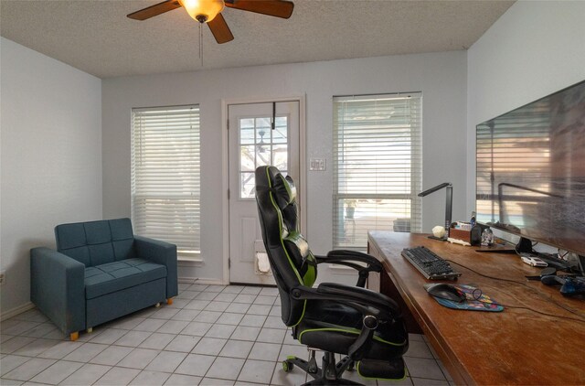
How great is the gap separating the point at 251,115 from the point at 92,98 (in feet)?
6.46

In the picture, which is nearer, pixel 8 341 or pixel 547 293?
pixel 547 293

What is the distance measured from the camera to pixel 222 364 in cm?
171

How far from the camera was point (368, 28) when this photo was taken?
2.16 meters

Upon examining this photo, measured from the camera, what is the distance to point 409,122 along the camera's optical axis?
2.67 meters

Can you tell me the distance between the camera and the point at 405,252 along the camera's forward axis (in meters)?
1.53

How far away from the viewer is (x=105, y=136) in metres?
3.18

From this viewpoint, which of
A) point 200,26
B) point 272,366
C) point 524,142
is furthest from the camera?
point 200,26

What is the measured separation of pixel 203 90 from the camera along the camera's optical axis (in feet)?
9.78

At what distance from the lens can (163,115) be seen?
3113 millimetres

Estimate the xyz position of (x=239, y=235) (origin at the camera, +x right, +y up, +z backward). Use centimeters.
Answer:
(-61, -49, -296)

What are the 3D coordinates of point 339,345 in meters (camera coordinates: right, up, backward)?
(0.21, -0.68, -1.14)

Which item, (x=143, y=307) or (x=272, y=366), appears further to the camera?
(x=143, y=307)

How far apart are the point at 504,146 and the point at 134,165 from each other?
11.8 ft

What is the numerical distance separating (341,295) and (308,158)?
1891 millimetres

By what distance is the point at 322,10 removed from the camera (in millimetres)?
1925

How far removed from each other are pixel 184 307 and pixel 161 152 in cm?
180

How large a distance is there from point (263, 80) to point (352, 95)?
39.0 inches

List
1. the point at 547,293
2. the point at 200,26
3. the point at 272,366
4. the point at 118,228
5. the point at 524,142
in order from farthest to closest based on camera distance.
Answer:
the point at 118,228, the point at 200,26, the point at 272,366, the point at 524,142, the point at 547,293

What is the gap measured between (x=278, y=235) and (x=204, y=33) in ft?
6.51

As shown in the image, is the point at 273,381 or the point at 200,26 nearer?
the point at 273,381

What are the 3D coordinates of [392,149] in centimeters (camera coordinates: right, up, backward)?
(105, 45, -269)

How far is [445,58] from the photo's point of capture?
256cm
